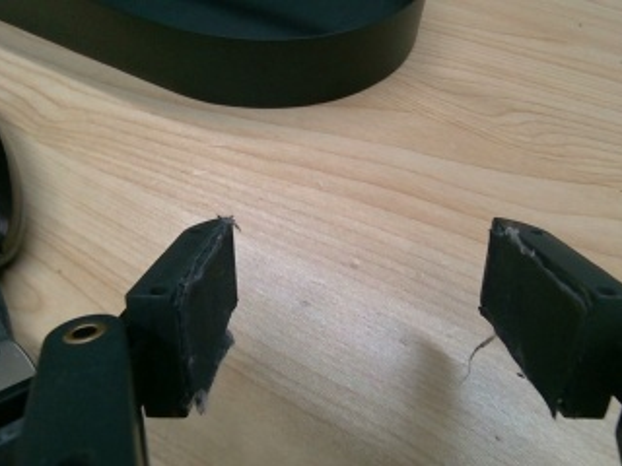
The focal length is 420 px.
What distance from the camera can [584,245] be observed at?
0.146 meters

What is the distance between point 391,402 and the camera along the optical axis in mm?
114

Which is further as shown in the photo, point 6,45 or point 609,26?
point 609,26

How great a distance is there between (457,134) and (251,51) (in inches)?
3.51

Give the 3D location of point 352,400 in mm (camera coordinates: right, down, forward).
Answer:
(11, 46, 114)

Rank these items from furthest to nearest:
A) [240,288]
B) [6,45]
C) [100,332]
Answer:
[6,45]
[240,288]
[100,332]

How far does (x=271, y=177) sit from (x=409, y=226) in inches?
2.10

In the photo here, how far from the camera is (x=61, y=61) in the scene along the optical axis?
0.187 metres

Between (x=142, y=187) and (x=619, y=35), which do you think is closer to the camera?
(x=142, y=187)

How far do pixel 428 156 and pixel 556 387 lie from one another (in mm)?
112

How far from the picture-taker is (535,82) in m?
0.198

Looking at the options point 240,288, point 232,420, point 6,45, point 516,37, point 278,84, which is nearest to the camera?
point 232,420

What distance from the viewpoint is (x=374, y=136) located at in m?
0.171

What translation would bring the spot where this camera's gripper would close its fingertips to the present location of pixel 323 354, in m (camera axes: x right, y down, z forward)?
(-0.009, 0.026, 0.009)

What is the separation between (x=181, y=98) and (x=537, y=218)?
14.9cm

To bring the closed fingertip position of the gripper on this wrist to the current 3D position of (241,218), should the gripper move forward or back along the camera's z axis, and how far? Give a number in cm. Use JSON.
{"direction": "forward", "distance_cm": 3.4}

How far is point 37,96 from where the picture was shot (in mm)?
175

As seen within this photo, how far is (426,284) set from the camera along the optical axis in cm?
13.5

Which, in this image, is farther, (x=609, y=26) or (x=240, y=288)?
(x=609, y=26)

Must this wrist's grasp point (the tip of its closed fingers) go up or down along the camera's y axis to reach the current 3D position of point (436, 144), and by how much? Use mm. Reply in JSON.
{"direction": "up", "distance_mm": 45}

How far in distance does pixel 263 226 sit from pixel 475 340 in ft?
0.252

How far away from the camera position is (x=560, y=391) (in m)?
0.070

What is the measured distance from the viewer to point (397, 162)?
0.538ft

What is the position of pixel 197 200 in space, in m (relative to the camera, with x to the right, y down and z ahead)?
(-0.040, -0.011, 0.149)

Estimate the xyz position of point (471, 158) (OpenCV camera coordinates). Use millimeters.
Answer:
(65, -30, 167)

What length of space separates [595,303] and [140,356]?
7.2 centimetres

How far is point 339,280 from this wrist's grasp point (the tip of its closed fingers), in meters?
0.024
